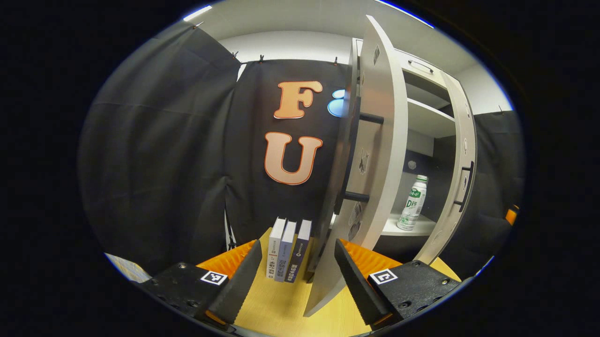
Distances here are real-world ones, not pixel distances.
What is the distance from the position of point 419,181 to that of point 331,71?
0.97 metres

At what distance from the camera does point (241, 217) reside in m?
0.84

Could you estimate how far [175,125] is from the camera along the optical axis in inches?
17.92

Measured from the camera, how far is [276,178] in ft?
2.71

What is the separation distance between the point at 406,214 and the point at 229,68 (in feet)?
4.25

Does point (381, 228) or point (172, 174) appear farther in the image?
point (172, 174)

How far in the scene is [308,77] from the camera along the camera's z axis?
830 mm

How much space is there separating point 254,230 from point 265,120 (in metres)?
0.79

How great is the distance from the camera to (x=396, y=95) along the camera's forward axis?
98 millimetres

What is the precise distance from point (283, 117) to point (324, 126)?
24.0 centimetres

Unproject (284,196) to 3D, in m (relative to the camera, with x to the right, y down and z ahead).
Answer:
(-0.084, 0.165, 0.823)

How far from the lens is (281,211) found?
83.2 centimetres

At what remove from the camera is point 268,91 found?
2.761 feet

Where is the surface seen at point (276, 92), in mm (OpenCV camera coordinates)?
(-151, -574, 837)

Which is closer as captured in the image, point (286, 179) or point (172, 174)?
point (172, 174)

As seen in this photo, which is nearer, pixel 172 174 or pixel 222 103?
pixel 172 174

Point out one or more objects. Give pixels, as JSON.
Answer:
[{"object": "wooden tabletop", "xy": [281, 304]}]

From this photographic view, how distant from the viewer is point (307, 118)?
0.80m
